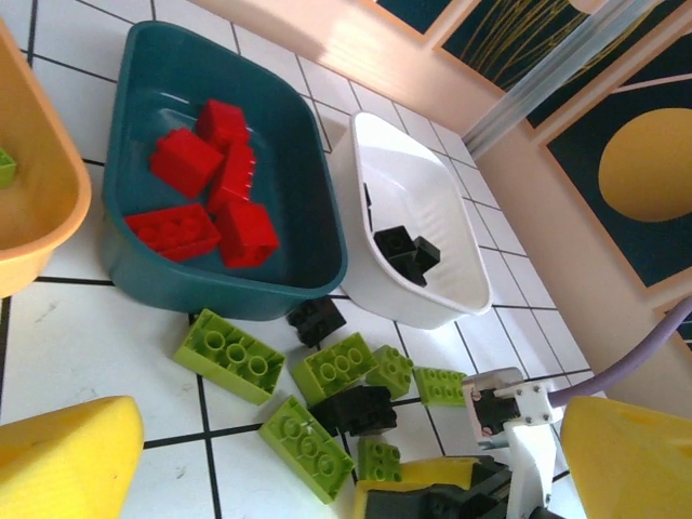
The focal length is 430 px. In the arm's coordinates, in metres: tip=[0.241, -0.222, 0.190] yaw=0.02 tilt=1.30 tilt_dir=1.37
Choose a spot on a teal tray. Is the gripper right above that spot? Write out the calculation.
Teal tray: pixel (293, 162)
Spot straight below the gripper: below the picture
Gap right in the picture ~ 0.043 m
Gap up in the picture ~ 0.304 m
Picture right, in the arm's axes = (cos(yaw), sin(yaw)) = (cos(0.02), sin(0.02)) = (1.000, 0.020)
Picture up, in the arm's axes = (-sin(yaw), cos(yaw)) = (-0.020, 1.000)
Move = gap right * picture right + gap up * picture up = 0.043 * (1.000, 0.020) + 0.304 * (-0.020, 1.000) = (0.037, 0.305) m
Goal = tip + move = (0.241, -0.222) + (0.037, 0.305) = (0.278, 0.083) m
Distance to move = sqrt(0.037**2 + 0.305**2) = 0.307 m
Lined up (within 0.02 m)? 0.307 >= 0.02, so no
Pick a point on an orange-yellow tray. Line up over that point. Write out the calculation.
Orange-yellow tray: pixel (38, 195)
Spot straight below the gripper: below the picture
Gap right in the picture ~ -0.106 m
Gap up in the picture ~ 0.157 m
Picture right, in the arm's axes = (cos(yaw), sin(yaw)) = (cos(0.02), sin(0.02)) = (1.000, 0.020)
Picture up, in the arm's axes = (-sin(yaw), cos(yaw)) = (-0.020, 1.000)
Move = gap right * picture right + gap up * picture up = -0.106 * (1.000, 0.020) + 0.157 * (-0.020, 1.000) = (-0.109, 0.155) m
Goal = tip + move = (0.241, -0.222) + (-0.109, 0.155) = (0.132, -0.067) m
Distance to move = sqrt((-0.109)**2 + 0.155**2) = 0.189 m
Already lined up (within 0.02 m)? 0.189 >= 0.02, so no
